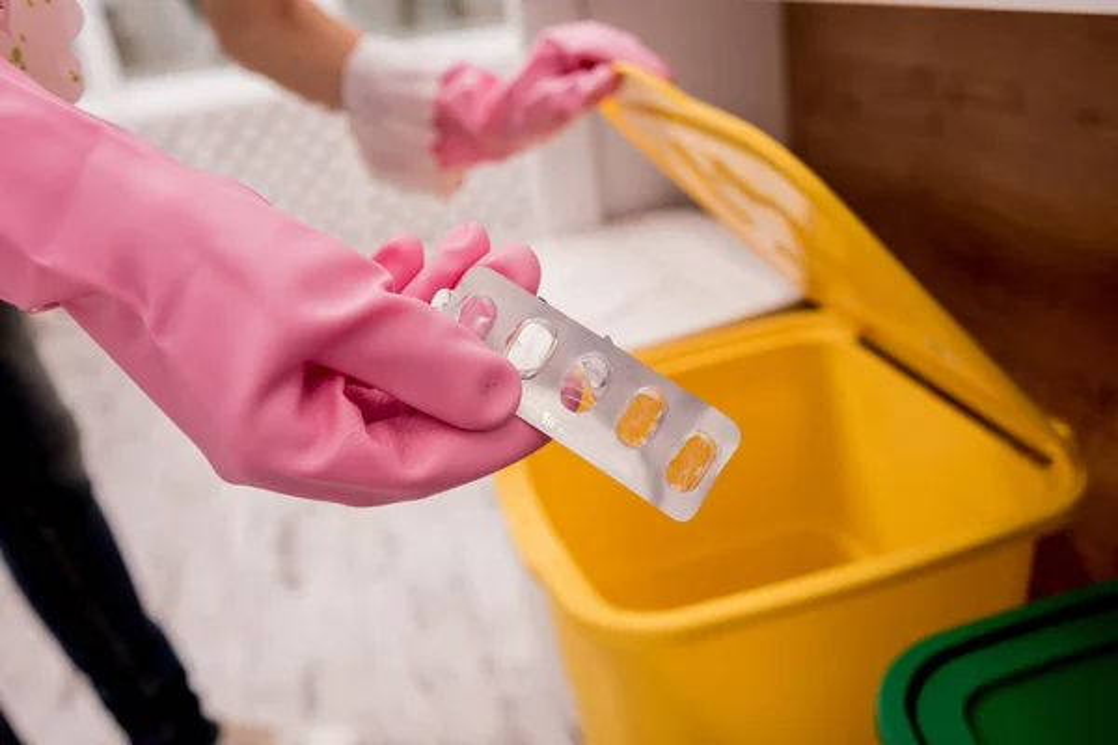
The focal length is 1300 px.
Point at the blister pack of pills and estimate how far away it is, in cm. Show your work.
Location: (597, 397)
Endpoints: (459, 285), (712, 483)
Apparent size = √((712 - 459)² + (483 - 285)²) = 321 px
Physical size ≈ 8.5 cm
Depth = focal length · physical size / apparent size = 1300 · 8.5 / 321 = 34.4 cm
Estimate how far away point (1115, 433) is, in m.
0.498
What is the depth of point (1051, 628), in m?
0.404
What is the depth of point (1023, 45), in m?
0.488
